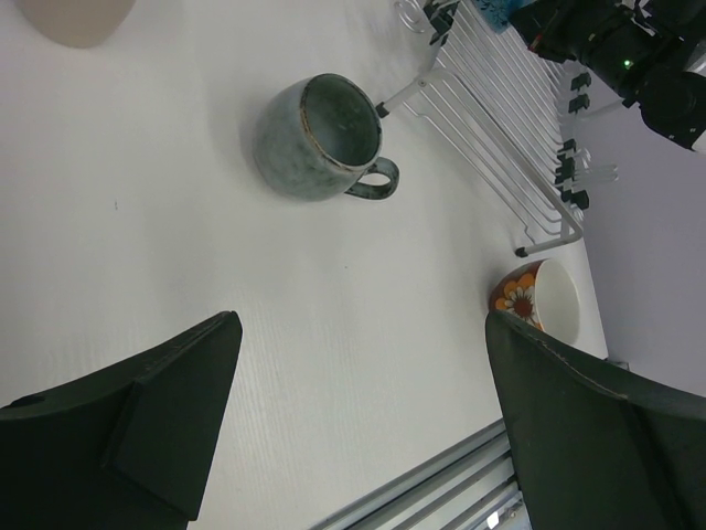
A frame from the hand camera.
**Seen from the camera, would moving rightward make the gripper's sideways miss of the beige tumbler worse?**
yes

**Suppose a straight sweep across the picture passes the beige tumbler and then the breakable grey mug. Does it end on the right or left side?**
right

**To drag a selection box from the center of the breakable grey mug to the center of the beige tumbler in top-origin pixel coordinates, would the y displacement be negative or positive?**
negative

